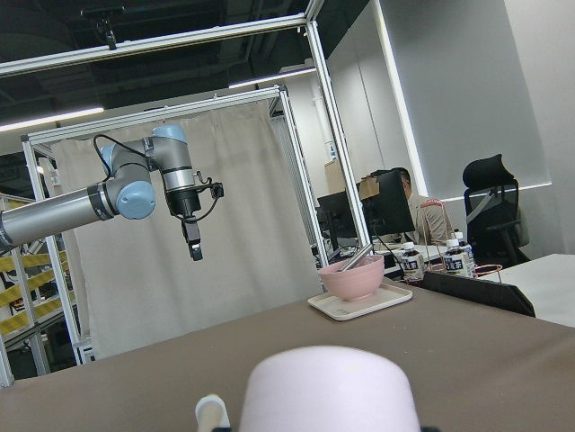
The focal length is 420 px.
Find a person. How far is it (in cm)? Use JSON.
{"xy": [430, 218], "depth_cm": 292.1}
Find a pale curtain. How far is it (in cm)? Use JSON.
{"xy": [252, 261], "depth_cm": 197.1}
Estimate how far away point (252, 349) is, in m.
0.969
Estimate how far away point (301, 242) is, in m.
2.024
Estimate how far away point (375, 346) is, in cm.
79.1
